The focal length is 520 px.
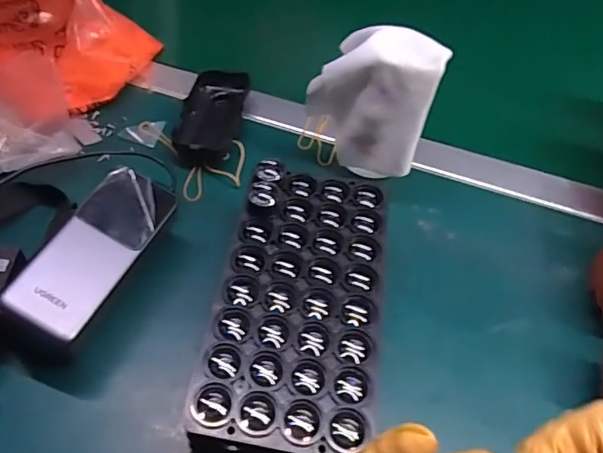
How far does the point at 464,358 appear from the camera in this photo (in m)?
0.379

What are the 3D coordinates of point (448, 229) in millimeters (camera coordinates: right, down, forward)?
(121, 2, 444)

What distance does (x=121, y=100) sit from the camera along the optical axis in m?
0.494

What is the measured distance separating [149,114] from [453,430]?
0.366 meters

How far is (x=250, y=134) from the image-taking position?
1.572 ft

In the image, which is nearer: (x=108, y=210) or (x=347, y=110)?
(x=108, y=210)

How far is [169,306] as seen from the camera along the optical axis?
1.241 ft

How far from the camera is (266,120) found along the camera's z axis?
0.482 metres

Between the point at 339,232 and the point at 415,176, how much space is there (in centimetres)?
14.9

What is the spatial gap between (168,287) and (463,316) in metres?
0.220

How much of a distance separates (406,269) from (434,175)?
101 millimetres

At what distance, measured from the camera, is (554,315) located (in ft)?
1.265

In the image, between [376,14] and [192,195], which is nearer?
[192,195]

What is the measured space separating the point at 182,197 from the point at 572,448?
1.054 feet

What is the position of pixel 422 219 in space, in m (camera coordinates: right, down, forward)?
(0.100, -0.006, 0.444)

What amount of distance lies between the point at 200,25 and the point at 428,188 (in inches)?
30.63

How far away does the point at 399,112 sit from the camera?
1.298 ft

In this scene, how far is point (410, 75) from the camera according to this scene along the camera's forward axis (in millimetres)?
371

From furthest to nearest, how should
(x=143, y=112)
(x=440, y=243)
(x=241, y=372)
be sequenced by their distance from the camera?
1. (x=143, y=112)
2. (x=440, y=243)
3. (x=241, y=372)

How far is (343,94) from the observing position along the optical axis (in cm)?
40.2

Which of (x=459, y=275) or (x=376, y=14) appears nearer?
(x=459, y=275)

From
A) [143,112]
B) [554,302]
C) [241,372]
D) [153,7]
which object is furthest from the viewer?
[153,7]

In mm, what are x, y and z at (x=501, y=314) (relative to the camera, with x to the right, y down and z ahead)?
(145, 64, 393)
